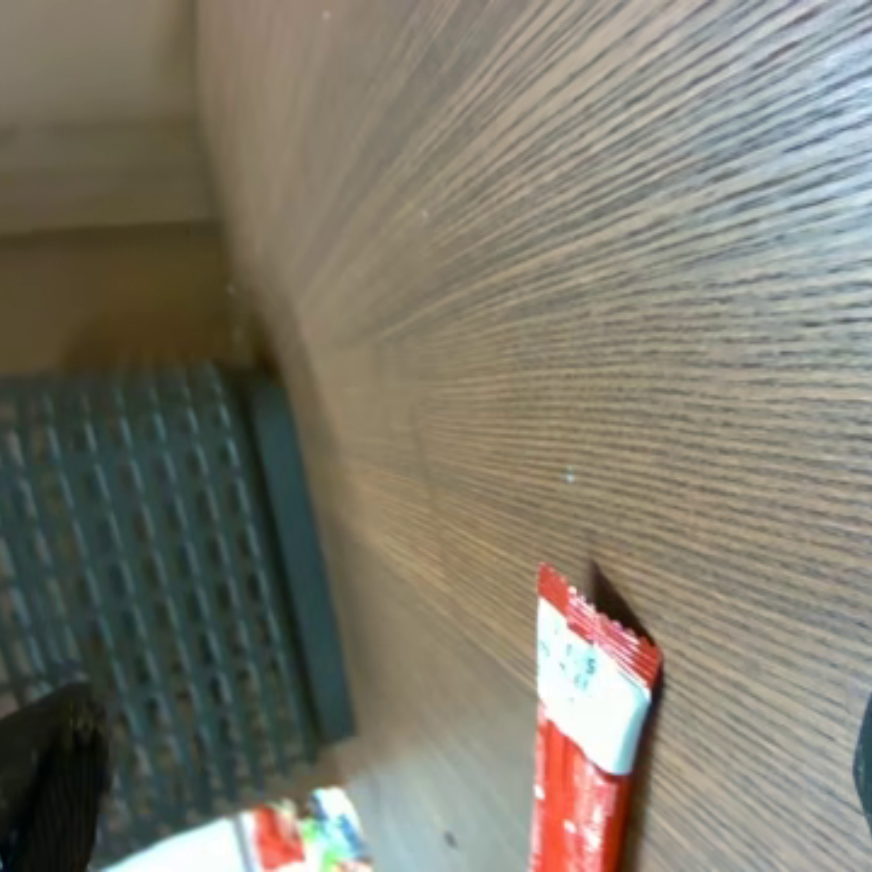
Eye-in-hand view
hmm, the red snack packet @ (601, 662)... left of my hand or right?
Hmm, right.

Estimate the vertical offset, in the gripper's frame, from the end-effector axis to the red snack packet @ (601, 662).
Move 36 millimetres down.

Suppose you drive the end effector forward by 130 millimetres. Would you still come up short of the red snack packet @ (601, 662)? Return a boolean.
false

